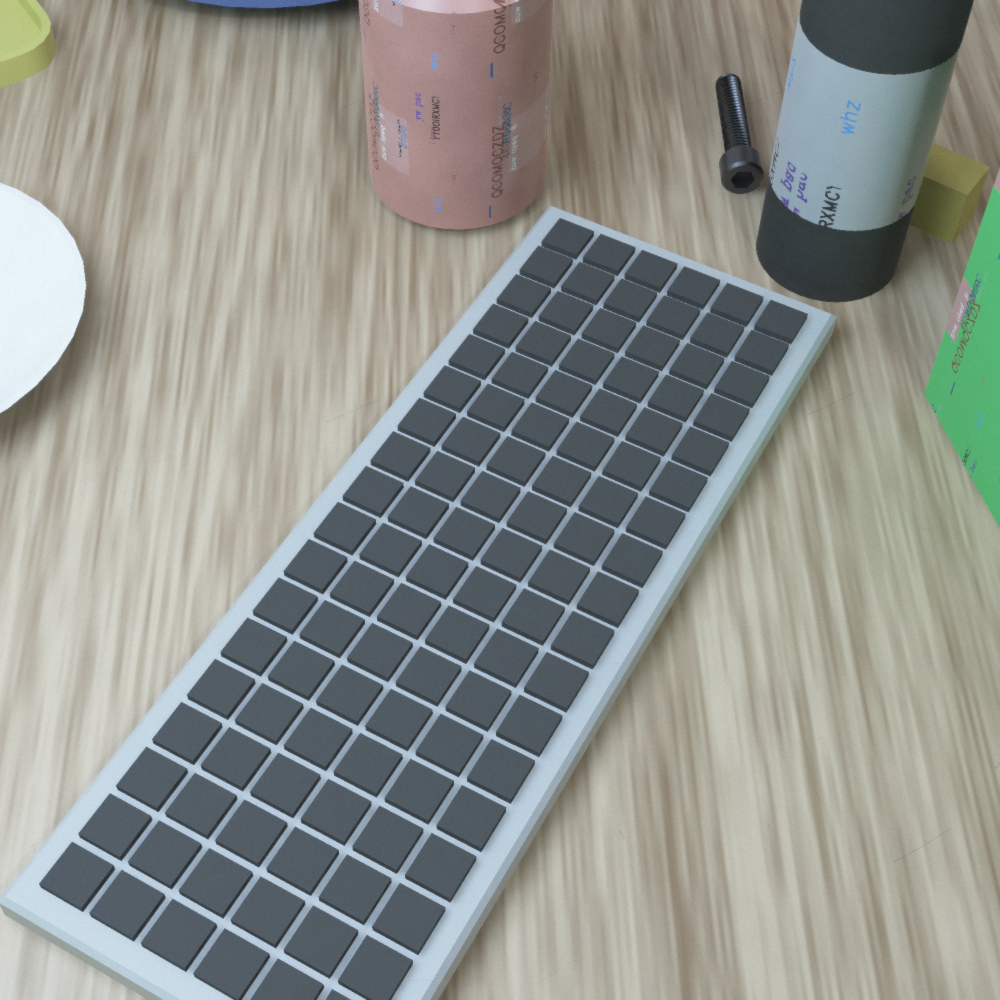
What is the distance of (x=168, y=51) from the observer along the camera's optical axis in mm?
764

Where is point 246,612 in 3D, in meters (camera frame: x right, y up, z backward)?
(-0.087, -0.039, -0.556)

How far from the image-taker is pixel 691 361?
0.625 meters

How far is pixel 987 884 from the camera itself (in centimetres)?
51.4

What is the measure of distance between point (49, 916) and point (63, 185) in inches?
13.61

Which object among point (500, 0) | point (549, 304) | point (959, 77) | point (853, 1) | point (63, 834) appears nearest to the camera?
point (63, 834)

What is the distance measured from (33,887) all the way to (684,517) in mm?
252

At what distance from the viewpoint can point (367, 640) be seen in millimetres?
546

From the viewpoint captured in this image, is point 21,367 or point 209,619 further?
point 21,367

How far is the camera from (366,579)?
0.561 m

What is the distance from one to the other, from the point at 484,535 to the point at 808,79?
20.8cm

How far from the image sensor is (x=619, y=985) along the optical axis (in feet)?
1.614

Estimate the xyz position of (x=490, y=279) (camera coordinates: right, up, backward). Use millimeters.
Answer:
(-4, 92, -675)

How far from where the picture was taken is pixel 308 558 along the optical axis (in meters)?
0.566

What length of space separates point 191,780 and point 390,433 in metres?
0.157

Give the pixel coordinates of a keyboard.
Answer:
(430, 639)

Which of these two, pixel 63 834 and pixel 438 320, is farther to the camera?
pixel 438 320

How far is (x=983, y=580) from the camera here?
58.5 centimetres
